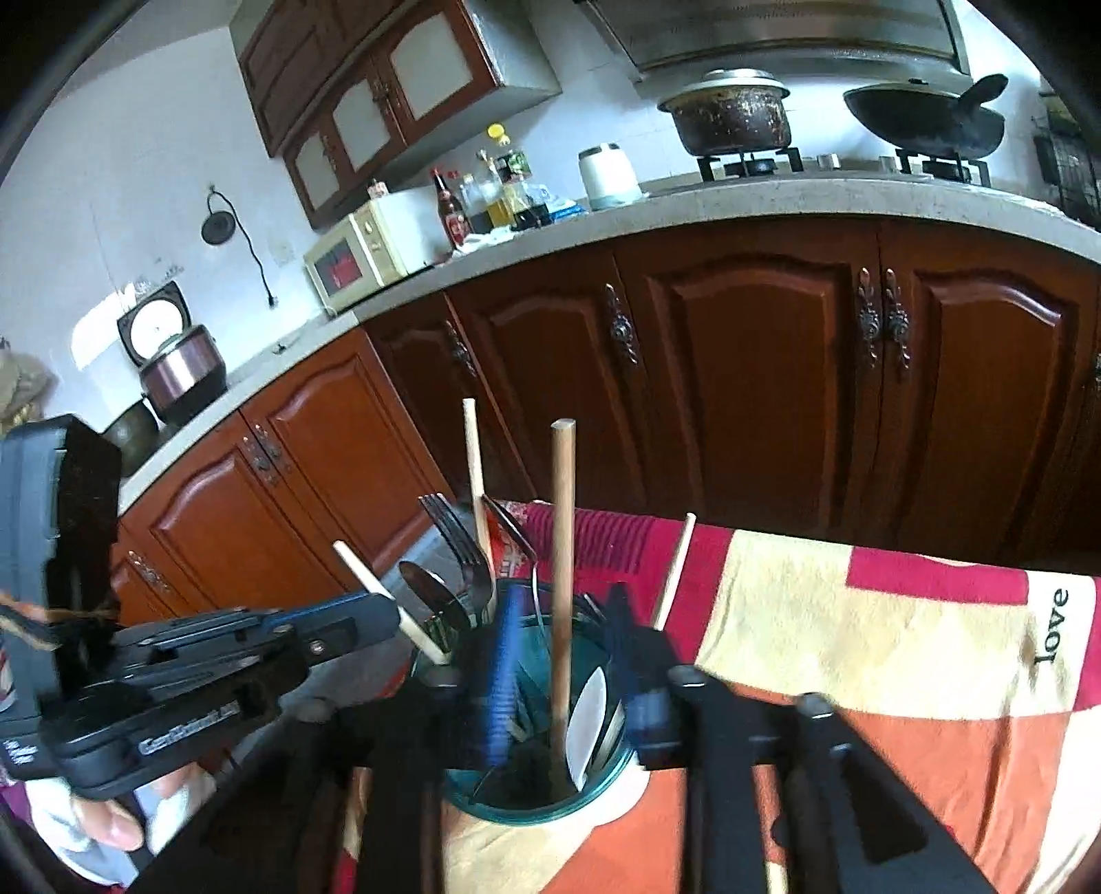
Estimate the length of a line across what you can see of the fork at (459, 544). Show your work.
True size ≈ 5.9 cm
Opposite edges: (435, 493), (487, 603)
Apparent size = √((487 - 435)² + (603 - 493)²) = 122 px
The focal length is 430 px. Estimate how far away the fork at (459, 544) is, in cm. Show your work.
Depth = focal length · true size / apparent size = 430 · 5.9 / 122 = 20.8 cm
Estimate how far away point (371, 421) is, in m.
1.123
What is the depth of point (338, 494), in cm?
107.5
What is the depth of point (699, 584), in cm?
30.0
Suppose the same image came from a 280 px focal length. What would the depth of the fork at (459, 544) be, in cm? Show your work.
Depth = focal length · true size / apparent size = 280 · 5.9 / 122 = 13.5 cm
